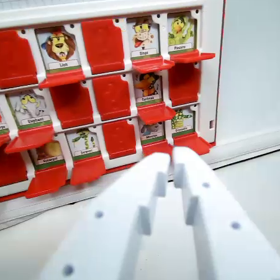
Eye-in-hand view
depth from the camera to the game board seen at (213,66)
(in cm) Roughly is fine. 18 cm.
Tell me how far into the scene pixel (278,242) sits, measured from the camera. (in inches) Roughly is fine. The depth is 8 in.
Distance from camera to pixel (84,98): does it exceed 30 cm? No.
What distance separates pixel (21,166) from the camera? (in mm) Roughly 182 mm.
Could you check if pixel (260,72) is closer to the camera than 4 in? No.
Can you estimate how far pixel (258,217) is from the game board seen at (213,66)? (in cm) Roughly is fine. ~15 cm
